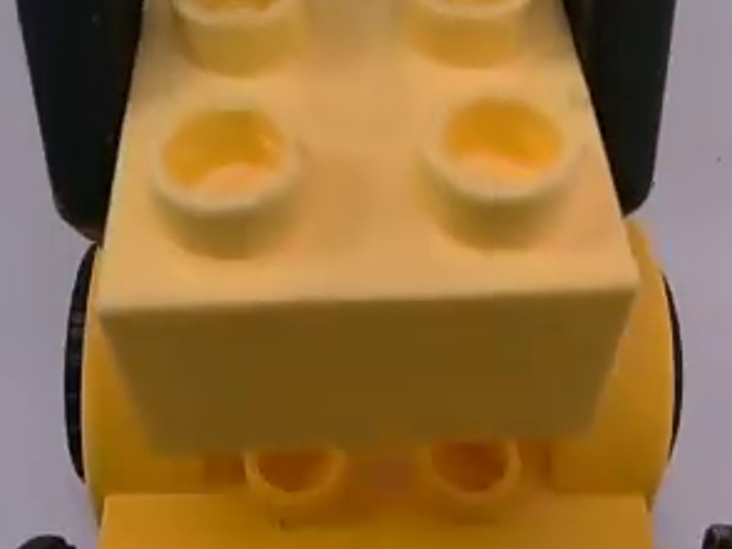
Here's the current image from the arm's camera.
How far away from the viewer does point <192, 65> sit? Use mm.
Looks like 68 mm.
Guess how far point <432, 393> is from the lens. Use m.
Estimated at 0.066 m.
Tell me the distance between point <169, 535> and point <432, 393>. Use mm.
34 mm or so.
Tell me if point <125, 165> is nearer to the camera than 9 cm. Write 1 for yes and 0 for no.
1
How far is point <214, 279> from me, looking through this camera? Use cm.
Close to 5.9 cm.
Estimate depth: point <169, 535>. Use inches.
Around 3.5 in.
